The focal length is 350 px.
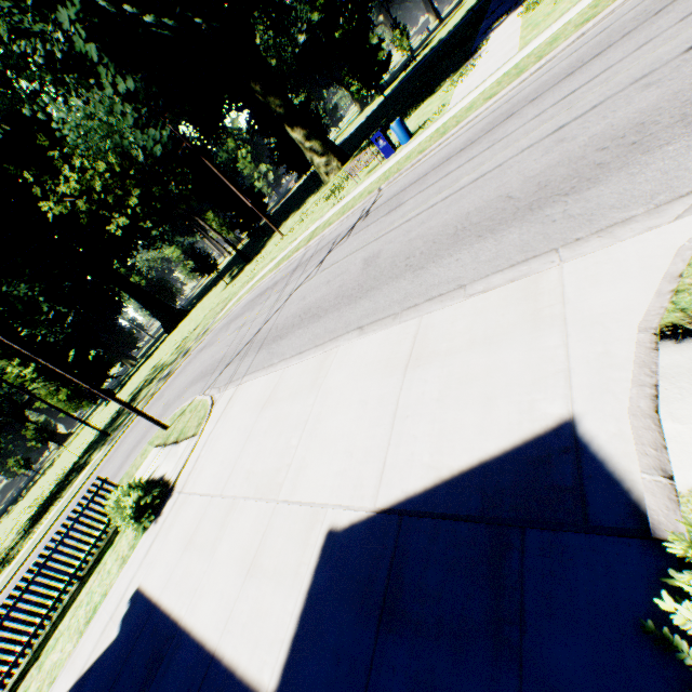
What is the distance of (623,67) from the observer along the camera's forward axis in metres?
6.42

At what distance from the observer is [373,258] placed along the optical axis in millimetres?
9438

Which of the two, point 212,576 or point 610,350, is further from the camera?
point 212,576

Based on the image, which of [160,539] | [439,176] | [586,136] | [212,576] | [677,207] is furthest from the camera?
[439,176]

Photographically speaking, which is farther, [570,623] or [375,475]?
[375,475]

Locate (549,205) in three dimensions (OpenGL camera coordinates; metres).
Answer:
(3.12, 2.14, -5.30)

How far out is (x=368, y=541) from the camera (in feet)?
12.4

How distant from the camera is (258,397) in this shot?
8797mm

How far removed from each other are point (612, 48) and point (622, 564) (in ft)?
32.7

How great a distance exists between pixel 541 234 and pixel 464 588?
4610 millimetres

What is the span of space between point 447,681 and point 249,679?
2.44 metres

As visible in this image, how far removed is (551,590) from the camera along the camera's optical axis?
8.01ft

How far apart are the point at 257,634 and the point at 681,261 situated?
19.4 ft

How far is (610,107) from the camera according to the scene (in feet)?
19.2

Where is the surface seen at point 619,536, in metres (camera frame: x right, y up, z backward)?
(1.87, -1.31, -2.37)

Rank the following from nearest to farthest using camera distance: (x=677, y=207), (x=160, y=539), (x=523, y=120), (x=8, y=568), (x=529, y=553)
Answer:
1. (x=529, y=553)
2. (x=677, y=207)
3. (x=160, y=539)
4. (x=523, y=120)
5. (x=8, y=568)

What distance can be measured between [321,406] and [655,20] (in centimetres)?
986

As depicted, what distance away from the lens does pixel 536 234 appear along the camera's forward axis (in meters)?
5.09

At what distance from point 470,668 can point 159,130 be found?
99.7 ft

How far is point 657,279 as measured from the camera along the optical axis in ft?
10.9

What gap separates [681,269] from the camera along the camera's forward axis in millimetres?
3139

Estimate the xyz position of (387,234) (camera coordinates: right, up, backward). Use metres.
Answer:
(1.20, 3.22, -9.95)

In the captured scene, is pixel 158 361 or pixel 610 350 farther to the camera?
pixel 158 361
